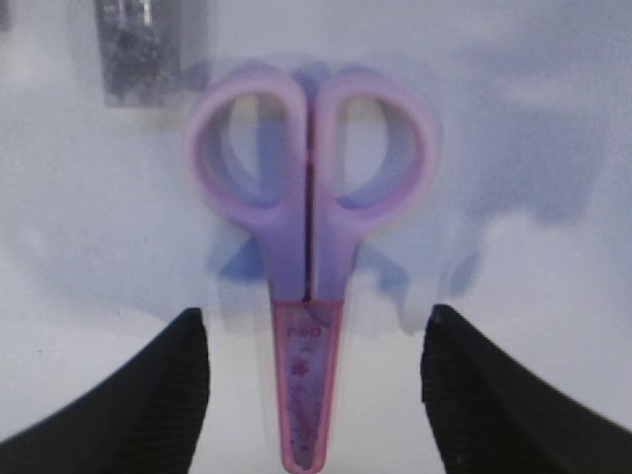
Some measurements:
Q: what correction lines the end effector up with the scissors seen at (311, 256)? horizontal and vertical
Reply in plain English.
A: Correction is 0.0 cm to the left and 1.8 cm up.
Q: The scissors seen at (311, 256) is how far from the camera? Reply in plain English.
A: Close to 11.5 cm.
